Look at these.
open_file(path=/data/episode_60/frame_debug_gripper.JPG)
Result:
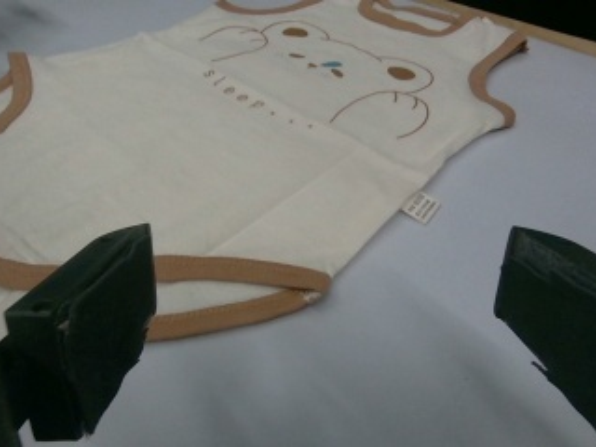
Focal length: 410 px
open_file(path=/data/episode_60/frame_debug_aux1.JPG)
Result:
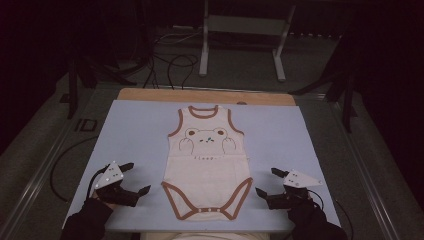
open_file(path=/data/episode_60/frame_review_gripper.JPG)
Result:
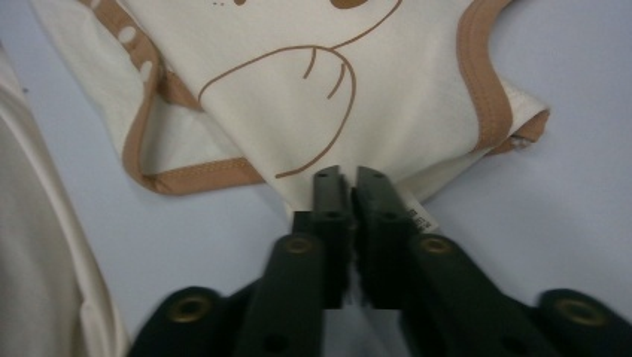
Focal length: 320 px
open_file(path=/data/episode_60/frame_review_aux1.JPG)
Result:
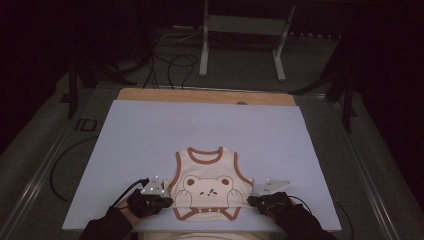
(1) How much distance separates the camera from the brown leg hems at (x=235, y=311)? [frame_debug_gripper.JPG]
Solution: Somewhere near 15.9 cm.
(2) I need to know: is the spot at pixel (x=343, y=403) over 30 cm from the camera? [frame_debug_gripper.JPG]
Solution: No
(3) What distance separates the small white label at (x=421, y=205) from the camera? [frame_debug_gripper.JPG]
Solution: Its depth is about 20.7 cm.
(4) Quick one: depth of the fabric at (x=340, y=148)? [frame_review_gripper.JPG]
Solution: I'd say 10.1 cm.
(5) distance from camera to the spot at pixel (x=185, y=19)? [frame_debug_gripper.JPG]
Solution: Maybe 37.7 cm.
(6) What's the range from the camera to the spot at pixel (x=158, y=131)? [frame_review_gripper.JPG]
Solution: About 12.8 cm.
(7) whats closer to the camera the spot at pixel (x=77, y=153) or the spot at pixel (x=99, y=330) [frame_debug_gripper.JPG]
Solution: The spot at pixel (x=99, y=330) is nearer.
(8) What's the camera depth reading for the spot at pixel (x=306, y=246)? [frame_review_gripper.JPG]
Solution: Its depth is about 7.4 cm.
